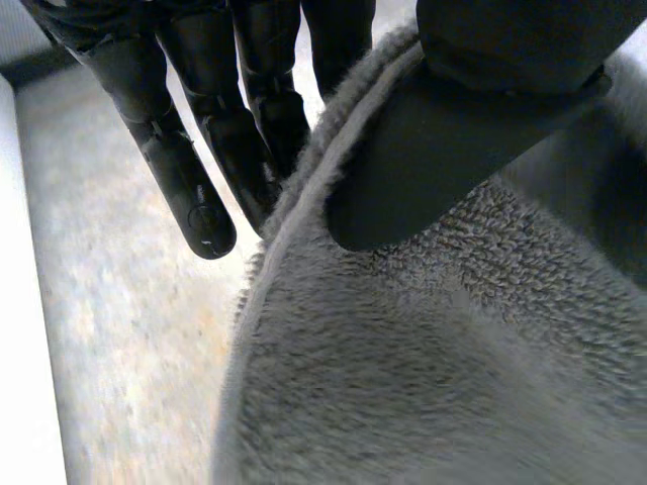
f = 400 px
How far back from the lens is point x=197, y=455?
Its depth is about 57.5 centimetres.
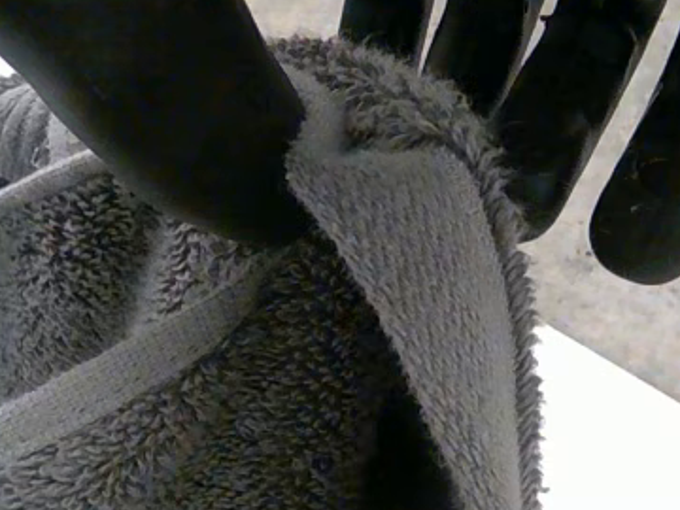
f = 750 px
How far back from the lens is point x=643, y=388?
Its depth is about 63.1 centimetres.
